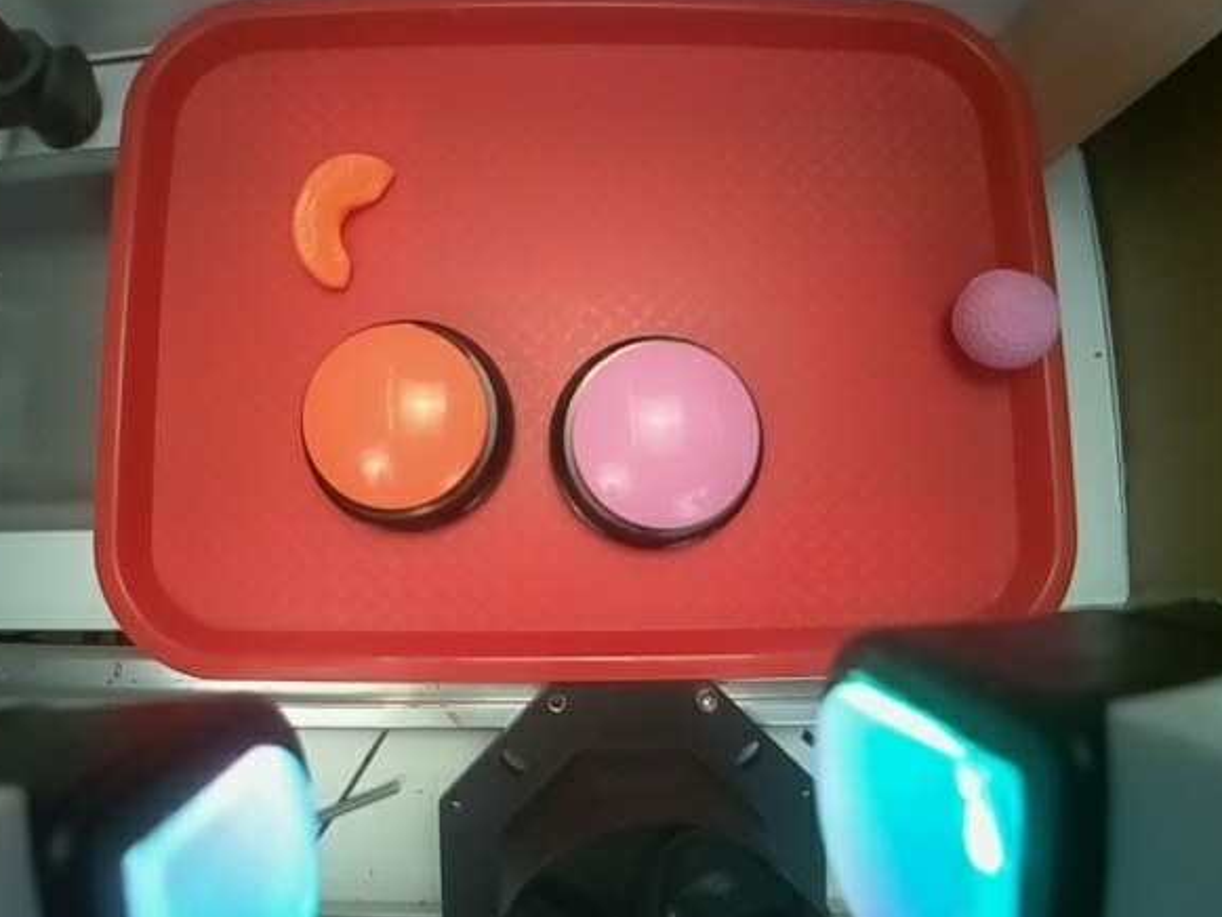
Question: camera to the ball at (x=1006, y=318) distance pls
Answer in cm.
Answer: ~28.4 centimetres.

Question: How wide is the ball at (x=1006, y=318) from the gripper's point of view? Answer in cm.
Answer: ~4.4 centimetres.

